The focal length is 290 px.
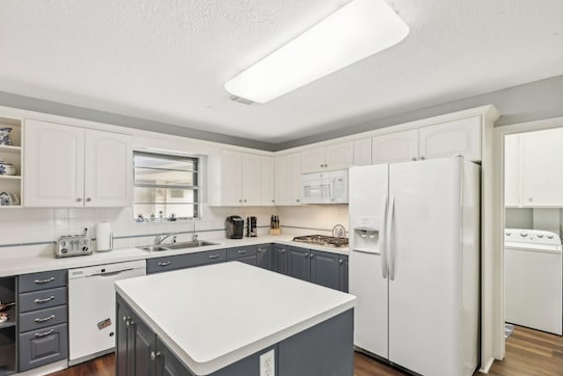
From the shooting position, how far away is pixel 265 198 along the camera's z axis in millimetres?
4356

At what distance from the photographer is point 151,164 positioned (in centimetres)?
360

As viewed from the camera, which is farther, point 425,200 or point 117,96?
point 117,96

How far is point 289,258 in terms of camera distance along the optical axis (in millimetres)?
3715

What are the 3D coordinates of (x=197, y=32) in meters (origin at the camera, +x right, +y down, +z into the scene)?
(-0.50, -0.91, 1.71)

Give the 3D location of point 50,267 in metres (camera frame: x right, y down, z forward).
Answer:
(-1.89, 0.65, 2.29)

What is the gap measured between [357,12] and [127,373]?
88.0 inches

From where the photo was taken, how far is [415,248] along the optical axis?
2321 millimetres

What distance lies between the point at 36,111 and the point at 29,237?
1176 millimetres

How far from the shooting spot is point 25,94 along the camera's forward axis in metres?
2.59

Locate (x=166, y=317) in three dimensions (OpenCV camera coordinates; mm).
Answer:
(-508, 569, 1238)

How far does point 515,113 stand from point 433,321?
6.12 feet

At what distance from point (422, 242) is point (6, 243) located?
3.60 metres

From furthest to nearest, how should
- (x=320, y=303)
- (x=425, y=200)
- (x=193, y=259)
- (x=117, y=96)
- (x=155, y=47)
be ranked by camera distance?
(x=193, y=259), (x=117, y=96), (x=425, y=200), (x=155, y=47), (x=320, y=303)

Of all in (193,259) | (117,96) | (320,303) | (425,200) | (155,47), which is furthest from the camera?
(193,259)

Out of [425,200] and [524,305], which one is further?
[524,305]

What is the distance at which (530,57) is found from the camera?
2.03 meters

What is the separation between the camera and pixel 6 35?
1.71 meters

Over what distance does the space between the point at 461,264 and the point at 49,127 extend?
3607mm

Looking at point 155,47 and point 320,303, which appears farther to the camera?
point 155,47

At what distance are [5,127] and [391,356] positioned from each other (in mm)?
3917

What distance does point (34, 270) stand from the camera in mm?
2226

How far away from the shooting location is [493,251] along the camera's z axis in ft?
8.51
